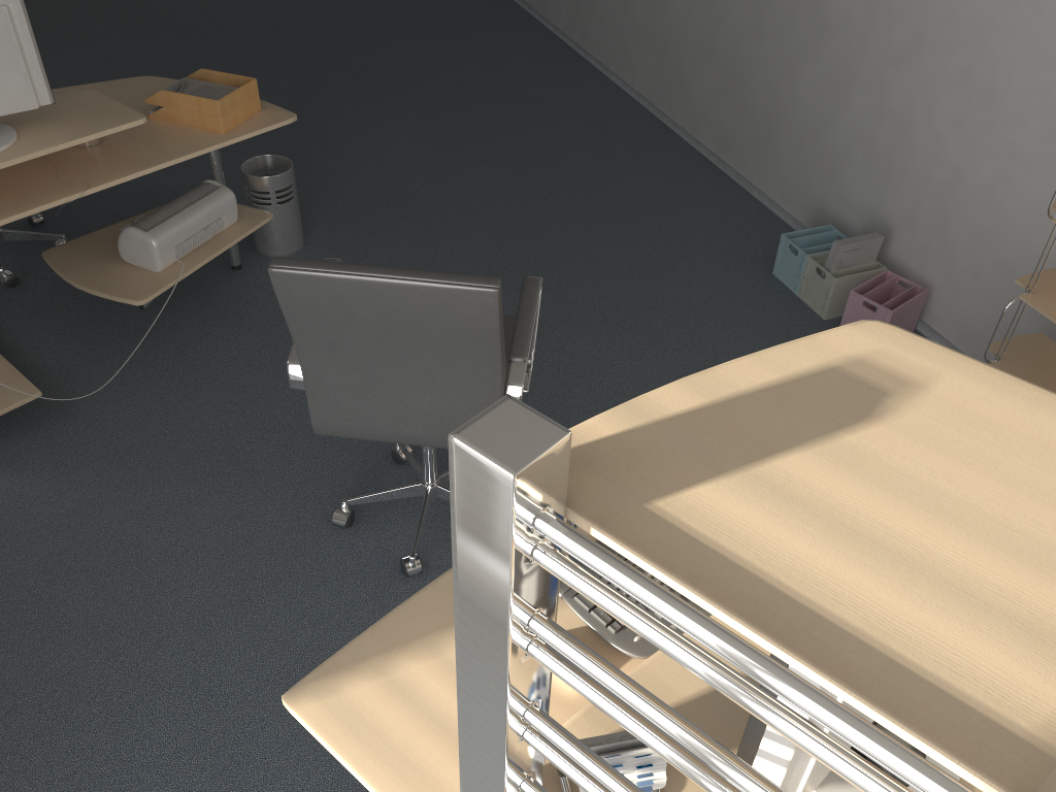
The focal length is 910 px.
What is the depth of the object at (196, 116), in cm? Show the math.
Edge pixels: (149, 114), (253, 115)
True size ≈ 36.6 cm
Size in the image = √((253 − 149)² + (115 − 114)²) = 104 px
Distance = focal length × true size / size in the image = 910 × 36.6 / 104 = 320.2 cm
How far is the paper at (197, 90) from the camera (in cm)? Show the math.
Edge pixels: (165, 88), (236, 88)
True size ≈ 24.8 cm
Size in the image = 236 − 165 = 71 px
Distance = focal length × true size / size in the image = 910 × 24.8 / 71 = 317.9 cm
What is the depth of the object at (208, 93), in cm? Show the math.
Edge pixels: (145, 99), (258, 98)
True size ≈ 39.3 cm
Size in the image = √((258 − 145)² + (99 − 98)²) = 113 px
Distance = focal length × true size / size in the image = 910 × 39.3 / 113 = 316.5 cm
